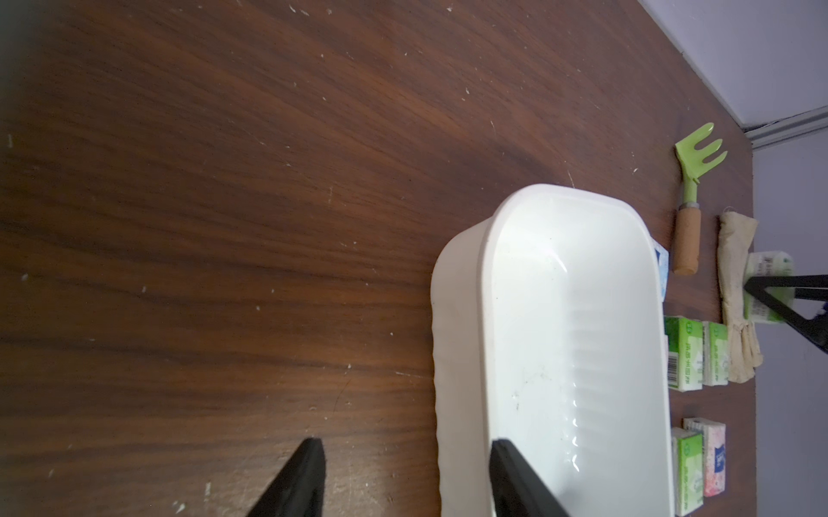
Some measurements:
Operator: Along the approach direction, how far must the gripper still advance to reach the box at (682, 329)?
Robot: ~0.195 metres
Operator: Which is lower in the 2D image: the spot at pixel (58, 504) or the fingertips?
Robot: the spot at pixel (58, 504)
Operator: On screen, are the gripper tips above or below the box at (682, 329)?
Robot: below
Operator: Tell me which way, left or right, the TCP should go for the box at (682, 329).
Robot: right
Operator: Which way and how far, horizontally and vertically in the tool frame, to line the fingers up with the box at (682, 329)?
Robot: right: 0.293 metres / down: 0.102 metres
